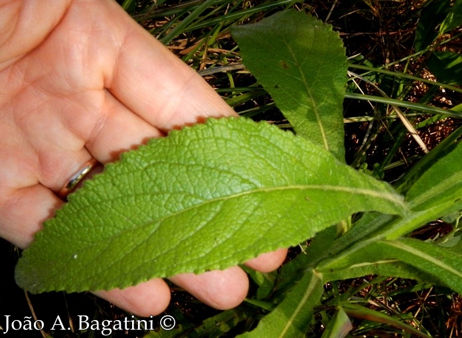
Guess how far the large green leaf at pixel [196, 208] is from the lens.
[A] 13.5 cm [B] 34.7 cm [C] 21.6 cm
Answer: [C]
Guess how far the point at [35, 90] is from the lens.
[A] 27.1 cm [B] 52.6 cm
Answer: [A]
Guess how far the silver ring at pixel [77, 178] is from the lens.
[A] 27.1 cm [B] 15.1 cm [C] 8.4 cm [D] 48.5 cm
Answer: [A]
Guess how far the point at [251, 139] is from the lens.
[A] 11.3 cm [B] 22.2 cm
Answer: [B]
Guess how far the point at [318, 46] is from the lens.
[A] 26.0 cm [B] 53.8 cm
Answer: [A]
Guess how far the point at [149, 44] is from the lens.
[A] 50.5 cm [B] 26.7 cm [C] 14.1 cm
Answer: [B]
